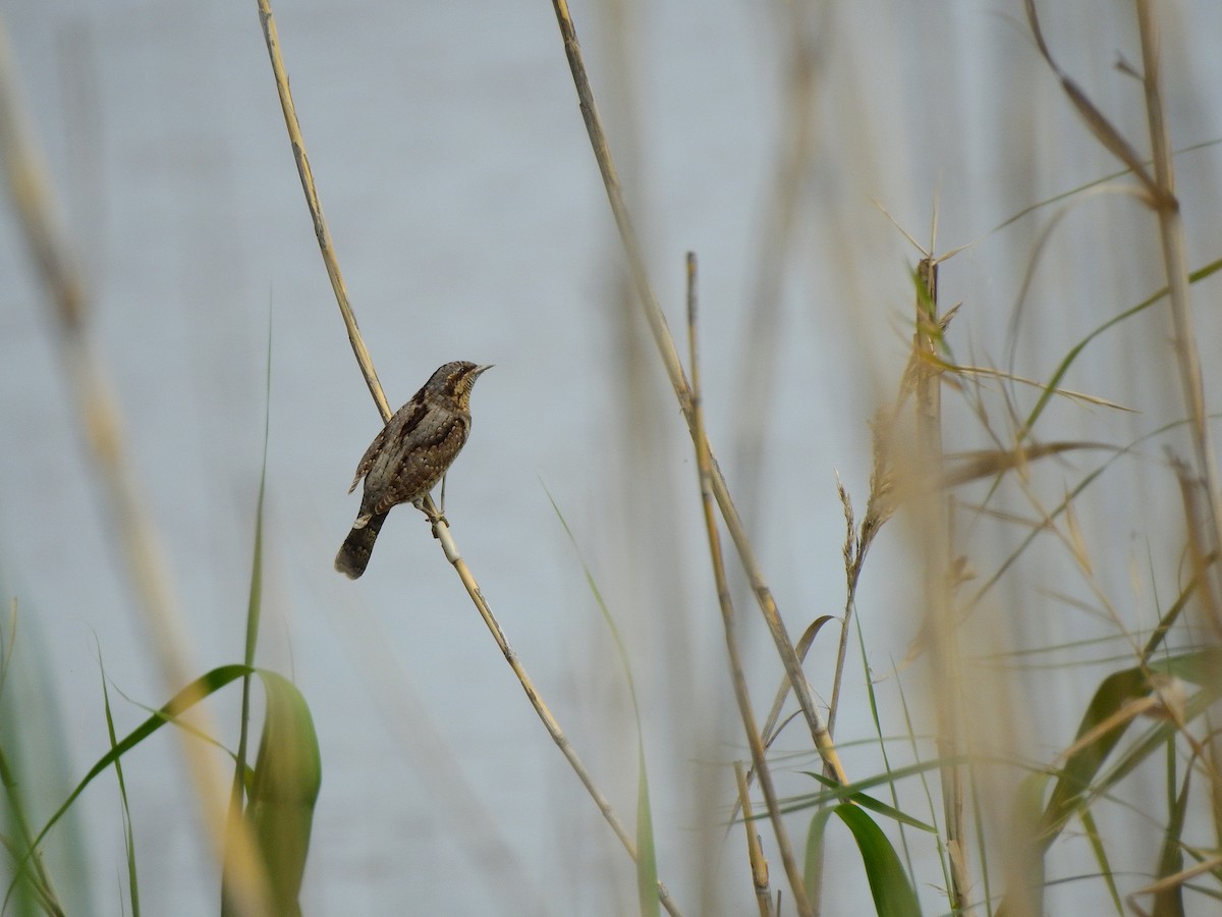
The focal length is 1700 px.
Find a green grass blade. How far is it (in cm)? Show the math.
Location: (148, 729)
Opposite edges: (31, 846), (243, 665)
Size in pixels = √((243 - 31)² + (846 - 665)²) = 279 px
True size ≈ 19.0 cm
Distance from the camera = focal length × true size / size in pixels = 1700 × 19.0 / 279 = 115.8 cm
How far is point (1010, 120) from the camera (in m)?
1.123
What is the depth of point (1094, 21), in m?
1.133
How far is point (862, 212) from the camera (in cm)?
109.5
